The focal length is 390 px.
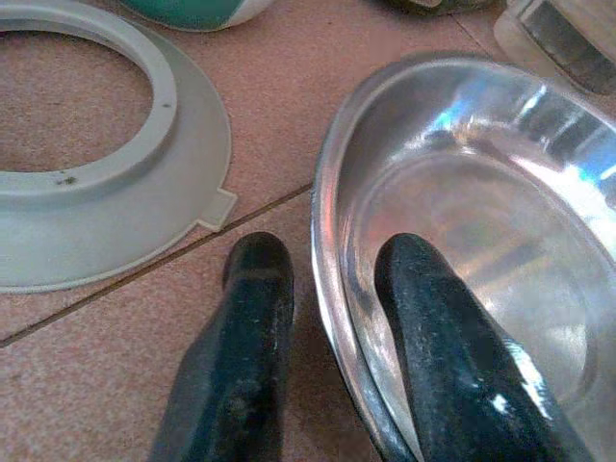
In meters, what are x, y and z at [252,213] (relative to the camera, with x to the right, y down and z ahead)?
(-0.017, -0.005, 0.115)

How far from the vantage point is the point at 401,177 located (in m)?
0.147

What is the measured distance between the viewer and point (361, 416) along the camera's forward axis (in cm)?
7.3

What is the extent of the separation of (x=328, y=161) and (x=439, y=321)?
56 millimetres

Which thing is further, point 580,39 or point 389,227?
point 580,39

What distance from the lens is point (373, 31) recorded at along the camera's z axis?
17.5cm

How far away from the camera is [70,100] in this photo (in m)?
0.111

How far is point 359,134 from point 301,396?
7.9cm

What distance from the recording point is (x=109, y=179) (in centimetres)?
9.6

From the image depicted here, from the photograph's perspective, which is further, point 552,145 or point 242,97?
point 552,145

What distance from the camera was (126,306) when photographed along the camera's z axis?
95 millimetres

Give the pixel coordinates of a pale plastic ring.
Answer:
(116, 192)

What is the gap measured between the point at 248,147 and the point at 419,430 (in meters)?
0.093

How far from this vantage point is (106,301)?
0.094 metres

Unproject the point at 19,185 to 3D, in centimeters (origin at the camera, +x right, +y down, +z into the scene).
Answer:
(-6.7, -1.1, 8.9)

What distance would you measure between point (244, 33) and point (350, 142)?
0.233 feet

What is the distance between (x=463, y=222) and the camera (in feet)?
0.493

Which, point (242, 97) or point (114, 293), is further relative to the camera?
point (242, 97)
